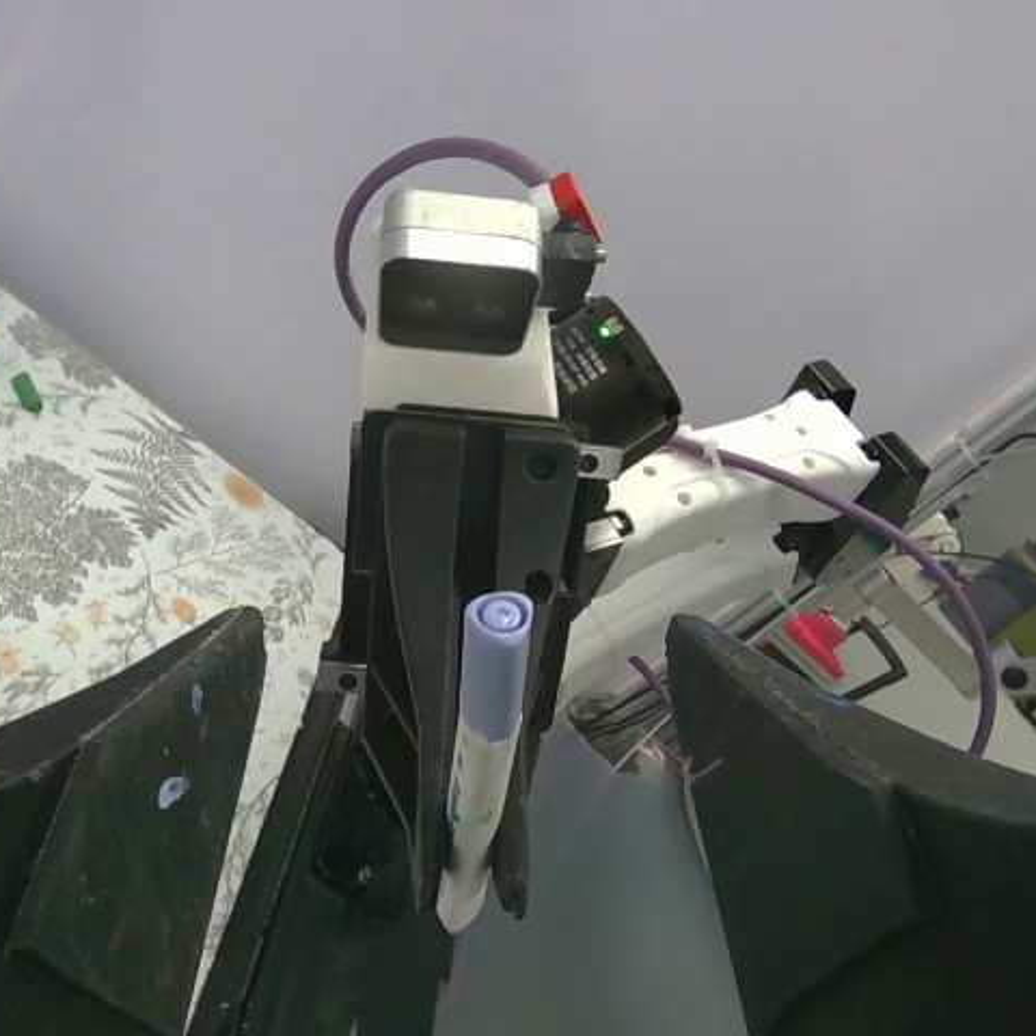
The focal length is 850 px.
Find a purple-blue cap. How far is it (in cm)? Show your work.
Location: (495, 657)
Edges: (463, 663), (525, 667)
Apparent span = √((525 - 463)² + (667 - 663)²) = 62 px
Actual span ≈ 1.1 cm
Depth = focal length × actual span / apparent span = 850 × 1.1 / 62 = 15.1 cm
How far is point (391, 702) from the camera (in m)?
0.242
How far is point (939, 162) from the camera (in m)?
0.640
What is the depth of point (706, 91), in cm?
63.3
